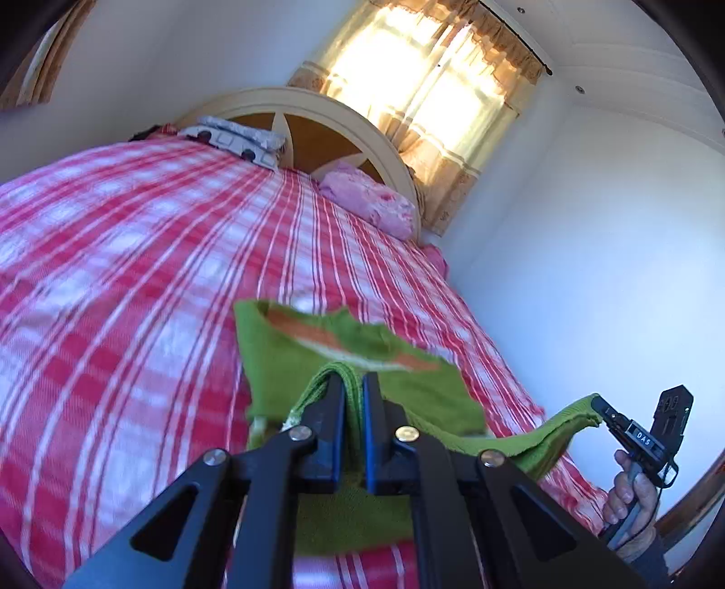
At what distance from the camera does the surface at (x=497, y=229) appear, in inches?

The depth is 83.1 inches.

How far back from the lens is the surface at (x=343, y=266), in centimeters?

Its depth is about 70.1 centimeters.

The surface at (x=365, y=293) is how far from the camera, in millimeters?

I'd say 639 millimeters.

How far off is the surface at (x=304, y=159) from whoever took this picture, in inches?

Estimated at 61.1 inches.

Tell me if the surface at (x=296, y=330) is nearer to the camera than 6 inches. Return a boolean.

false

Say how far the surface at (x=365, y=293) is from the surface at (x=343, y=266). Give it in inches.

4.3 inches or so.

